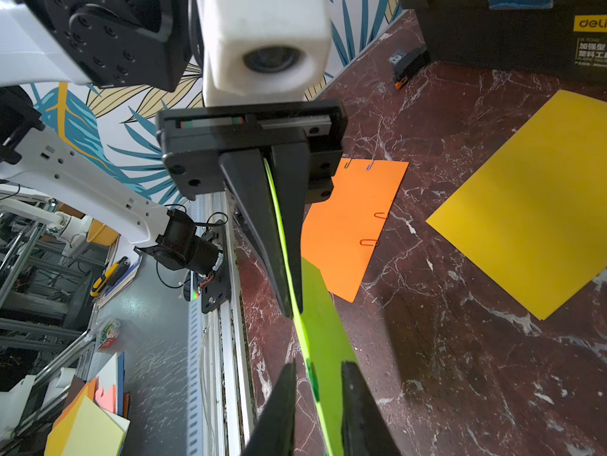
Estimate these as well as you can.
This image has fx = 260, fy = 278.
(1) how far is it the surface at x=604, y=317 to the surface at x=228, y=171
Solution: 0.313 metres
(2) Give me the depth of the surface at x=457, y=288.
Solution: 0.284 metres
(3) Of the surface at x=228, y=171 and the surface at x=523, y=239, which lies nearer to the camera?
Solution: the surface at x=228, y=171
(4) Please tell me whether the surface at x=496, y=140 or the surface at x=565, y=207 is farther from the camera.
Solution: the surface at x=496, y=140
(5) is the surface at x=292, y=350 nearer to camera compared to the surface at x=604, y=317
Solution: no
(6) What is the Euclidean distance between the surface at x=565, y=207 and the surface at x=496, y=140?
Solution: 0.111 metres
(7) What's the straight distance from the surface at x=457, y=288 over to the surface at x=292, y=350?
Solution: 0.231 metres
